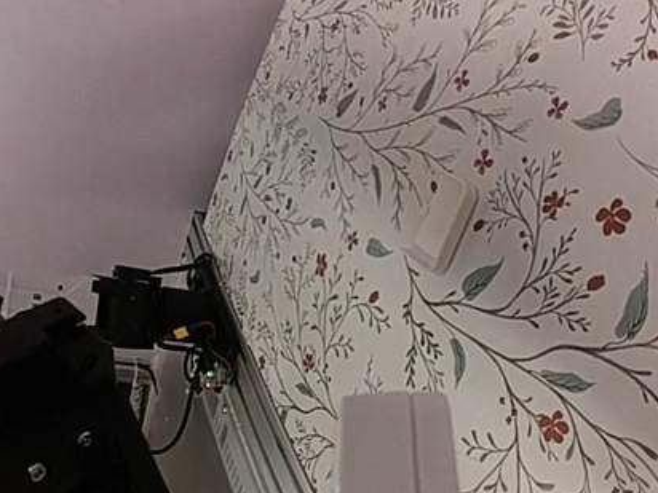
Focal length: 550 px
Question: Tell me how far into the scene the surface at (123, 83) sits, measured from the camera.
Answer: The surface at (123, 83) is at a depth of 0.683 metres.

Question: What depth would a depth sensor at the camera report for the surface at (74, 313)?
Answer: Seen from the camera, the surface at (74, 313) lies at a depth of 0.180 metres.

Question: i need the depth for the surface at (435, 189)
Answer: Judging by eye, the surface at (435, 189) is 0.324 metres from the camera.

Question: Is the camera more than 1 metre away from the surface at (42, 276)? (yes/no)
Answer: no

